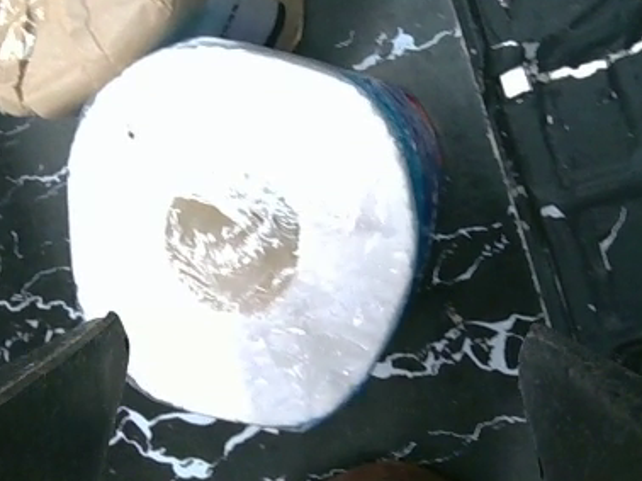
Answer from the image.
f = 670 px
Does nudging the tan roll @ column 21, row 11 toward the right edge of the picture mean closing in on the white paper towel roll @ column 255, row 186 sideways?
yes
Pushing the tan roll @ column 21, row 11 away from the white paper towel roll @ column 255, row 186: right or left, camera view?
left
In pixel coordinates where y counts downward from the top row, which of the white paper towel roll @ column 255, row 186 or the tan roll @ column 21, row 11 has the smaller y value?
the tan roll
